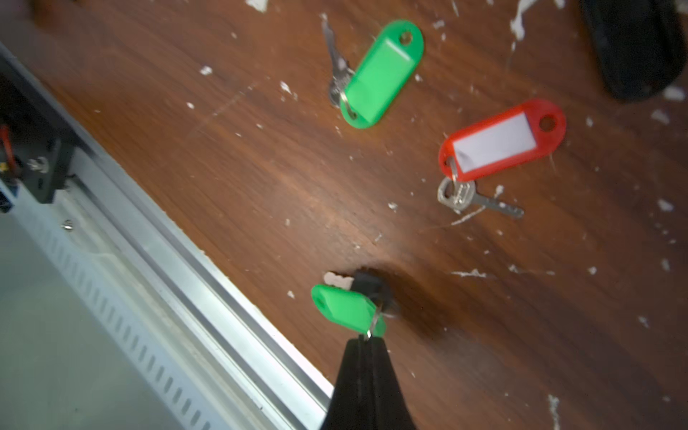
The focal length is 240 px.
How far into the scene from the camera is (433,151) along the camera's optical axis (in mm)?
116

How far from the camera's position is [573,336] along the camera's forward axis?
0.104 m

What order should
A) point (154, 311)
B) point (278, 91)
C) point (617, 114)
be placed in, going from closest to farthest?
point (617, 114) < point (278, 91) < point (154, 311)

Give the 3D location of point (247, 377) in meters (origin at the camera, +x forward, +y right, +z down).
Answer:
(0.167, -0.073, 0.105)

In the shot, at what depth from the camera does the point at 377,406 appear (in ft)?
0.201

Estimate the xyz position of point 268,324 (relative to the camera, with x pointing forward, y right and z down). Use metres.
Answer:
(0.157, -0.055, 0.066)

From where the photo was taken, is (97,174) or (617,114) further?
(97,174)

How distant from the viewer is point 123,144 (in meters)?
0.187

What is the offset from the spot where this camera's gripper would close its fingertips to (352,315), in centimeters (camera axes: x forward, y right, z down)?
(2.3, 0.0, -0.5)

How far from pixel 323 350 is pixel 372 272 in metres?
0.057

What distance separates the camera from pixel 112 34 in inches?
7.12

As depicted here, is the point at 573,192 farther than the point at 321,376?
No

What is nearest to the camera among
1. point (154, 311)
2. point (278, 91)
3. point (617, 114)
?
point (617, 114)

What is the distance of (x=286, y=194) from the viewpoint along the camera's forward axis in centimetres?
14.4

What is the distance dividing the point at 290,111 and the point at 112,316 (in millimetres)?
229

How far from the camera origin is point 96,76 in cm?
19.1

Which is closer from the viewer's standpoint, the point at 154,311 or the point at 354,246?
the point at 354,246

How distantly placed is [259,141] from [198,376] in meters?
0.169

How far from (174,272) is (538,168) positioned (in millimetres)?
237

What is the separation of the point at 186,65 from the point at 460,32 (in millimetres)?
169

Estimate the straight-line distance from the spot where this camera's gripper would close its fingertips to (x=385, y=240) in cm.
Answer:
5.2

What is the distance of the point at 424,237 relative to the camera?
12.0 centimetres

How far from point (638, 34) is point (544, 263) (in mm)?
86

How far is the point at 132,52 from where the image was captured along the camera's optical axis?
0.176m

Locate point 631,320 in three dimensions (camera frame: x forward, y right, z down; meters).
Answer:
(0.097, 0.113, 0.040)

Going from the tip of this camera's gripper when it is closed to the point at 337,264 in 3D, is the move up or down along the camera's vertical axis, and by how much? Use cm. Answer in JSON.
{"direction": "up", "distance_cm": 2.5}

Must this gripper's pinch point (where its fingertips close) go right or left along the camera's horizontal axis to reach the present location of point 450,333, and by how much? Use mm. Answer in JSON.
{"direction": "right", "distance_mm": 48}
